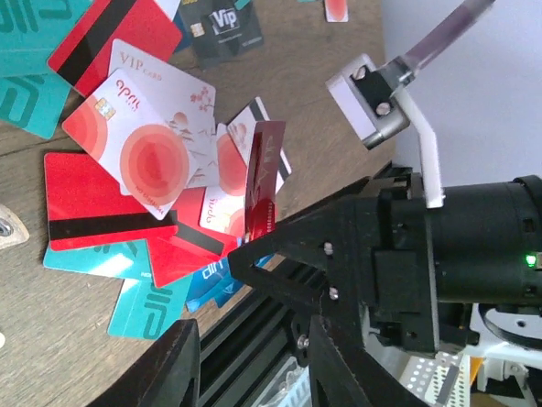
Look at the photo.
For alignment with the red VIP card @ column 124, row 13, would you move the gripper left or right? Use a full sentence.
The red VIP card @ column 124, row 13 lies to the gripper's left.
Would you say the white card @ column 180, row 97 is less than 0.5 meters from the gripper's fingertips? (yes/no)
Yes.
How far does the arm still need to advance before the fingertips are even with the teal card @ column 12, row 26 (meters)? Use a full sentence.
Moving straight along its axis, the tool tip reaches the level of the teal card @ column 12, row 26 after 0.13 meters.
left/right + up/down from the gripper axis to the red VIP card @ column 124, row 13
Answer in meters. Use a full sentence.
The sideways and vertical offset from the gripper's axis to the red VIP card @ column 124, row 13 is 0.08 meters left and 0.09 meters up.
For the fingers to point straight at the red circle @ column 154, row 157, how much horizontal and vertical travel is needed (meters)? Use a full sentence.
To aim the arm at the red circle @ column 154, row 157, jog it 0.07 meters left and 0.00 meters up.
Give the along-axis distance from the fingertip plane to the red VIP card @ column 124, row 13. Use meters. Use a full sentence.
Moving straight along its axis, the tool tip reaches the level of the red VIP card @ column 124, row 13 after 0.18 meters.
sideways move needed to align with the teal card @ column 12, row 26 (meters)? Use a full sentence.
The left/right displacement of the teal card @ column 12, row 26 relative to the tool tip is 0.12 meters left.
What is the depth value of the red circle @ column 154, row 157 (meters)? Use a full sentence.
The camera is separated from the red circle @ column 154, row 157 by 0.24 meters.
